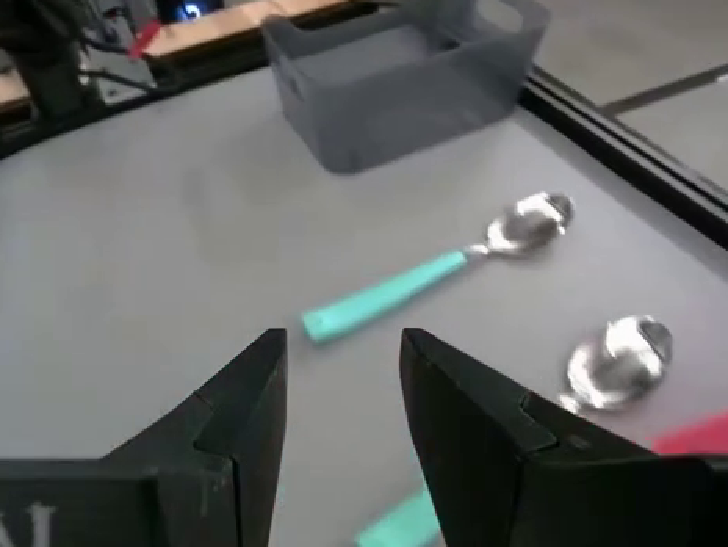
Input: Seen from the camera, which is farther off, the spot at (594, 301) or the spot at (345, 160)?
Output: The spot at (345, 160) is the more distant one.
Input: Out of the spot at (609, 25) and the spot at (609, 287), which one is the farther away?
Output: Probably the spot at (609, 25).
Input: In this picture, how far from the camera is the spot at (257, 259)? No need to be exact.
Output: Looks like 344 mm.
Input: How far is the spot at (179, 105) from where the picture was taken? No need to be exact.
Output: The camera is 474 mm from the spot at (179, 105).
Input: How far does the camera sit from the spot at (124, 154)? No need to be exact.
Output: 427 mm from the camera.
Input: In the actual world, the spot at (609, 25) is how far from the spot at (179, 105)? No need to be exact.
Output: Close to 2286 mm.
